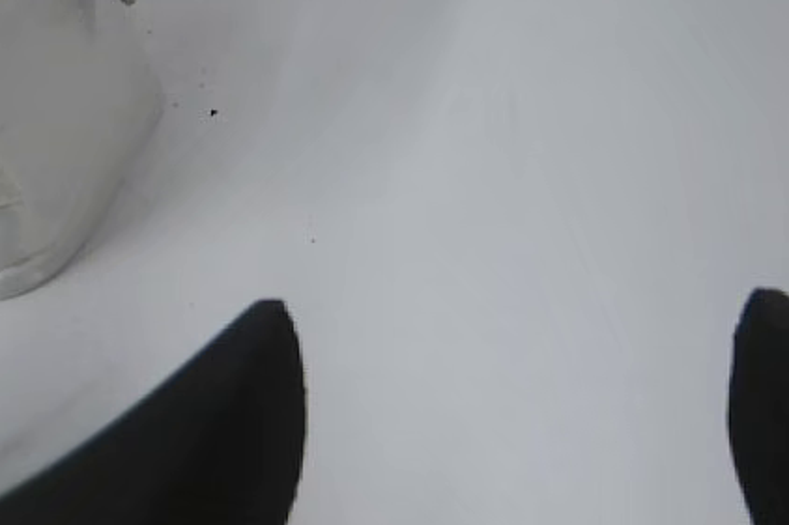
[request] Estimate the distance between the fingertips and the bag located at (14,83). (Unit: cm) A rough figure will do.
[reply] 28 cm
